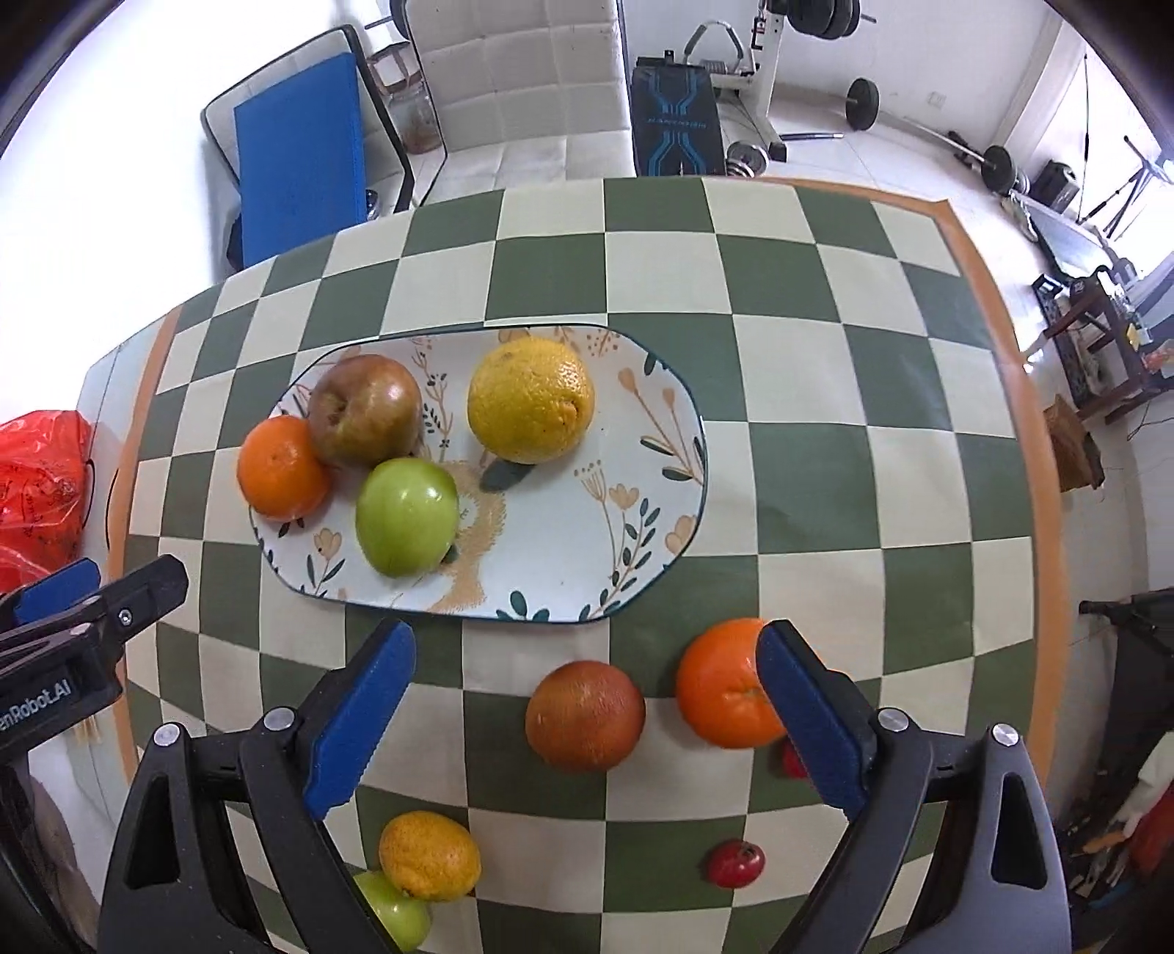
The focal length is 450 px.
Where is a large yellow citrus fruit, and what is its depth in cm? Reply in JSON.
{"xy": [530, 398], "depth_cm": 19.2}
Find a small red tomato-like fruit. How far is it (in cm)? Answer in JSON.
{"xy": [736, 863], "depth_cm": 17.3}
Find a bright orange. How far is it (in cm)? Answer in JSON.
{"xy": [283, 467], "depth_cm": 21.0}
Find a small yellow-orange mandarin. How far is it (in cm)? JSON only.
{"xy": [430, 856], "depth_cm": 16.7}
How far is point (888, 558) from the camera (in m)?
0.22
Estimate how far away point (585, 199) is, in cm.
29.5
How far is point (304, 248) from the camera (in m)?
0.32
